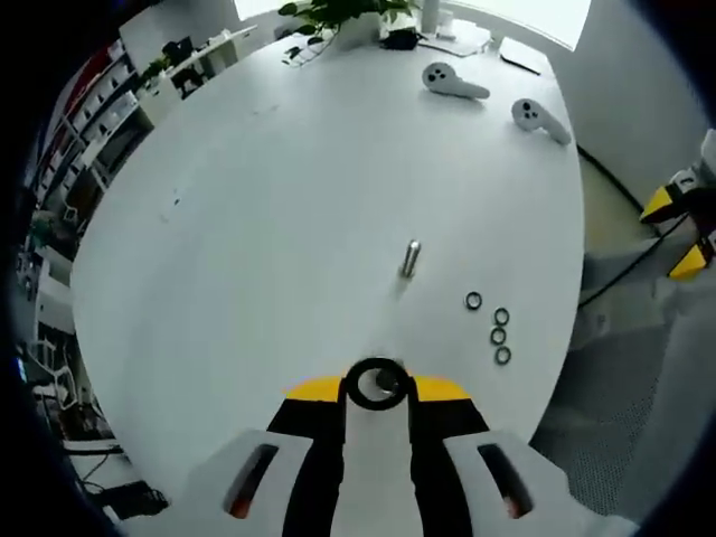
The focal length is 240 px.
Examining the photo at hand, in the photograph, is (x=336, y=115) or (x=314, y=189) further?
(x=336, y=115)

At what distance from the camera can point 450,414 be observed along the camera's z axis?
0.225 ft

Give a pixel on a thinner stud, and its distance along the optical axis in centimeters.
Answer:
[410, 258], 18.8 centimeters

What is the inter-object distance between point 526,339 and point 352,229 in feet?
0.711

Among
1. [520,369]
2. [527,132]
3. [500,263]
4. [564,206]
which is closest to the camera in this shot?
[520,369]

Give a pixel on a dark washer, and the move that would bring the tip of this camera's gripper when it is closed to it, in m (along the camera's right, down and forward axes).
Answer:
[376,384], offset (0.005, 0.048, 0.070)

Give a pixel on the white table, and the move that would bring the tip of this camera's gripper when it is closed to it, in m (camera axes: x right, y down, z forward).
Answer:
(258,200), offset (-0.143, -0.142, 0.142)

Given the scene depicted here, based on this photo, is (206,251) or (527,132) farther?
(527,132)

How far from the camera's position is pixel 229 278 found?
23.3 cm

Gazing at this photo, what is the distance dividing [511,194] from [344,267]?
0.762ft

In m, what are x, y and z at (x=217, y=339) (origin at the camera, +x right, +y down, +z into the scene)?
(-0.170, 0.073, 0.210)

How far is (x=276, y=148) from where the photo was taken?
0.981 feet

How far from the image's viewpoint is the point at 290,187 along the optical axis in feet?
0.885

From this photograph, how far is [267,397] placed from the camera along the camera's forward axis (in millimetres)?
191

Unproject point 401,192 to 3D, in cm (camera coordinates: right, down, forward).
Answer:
(3.1, -9.2, 26.0)

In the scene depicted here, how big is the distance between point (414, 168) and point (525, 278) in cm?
18.5

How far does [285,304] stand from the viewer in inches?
8.73

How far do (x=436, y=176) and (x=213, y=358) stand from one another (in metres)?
0.337

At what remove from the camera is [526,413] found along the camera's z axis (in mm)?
175

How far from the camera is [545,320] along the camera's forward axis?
0.206 m
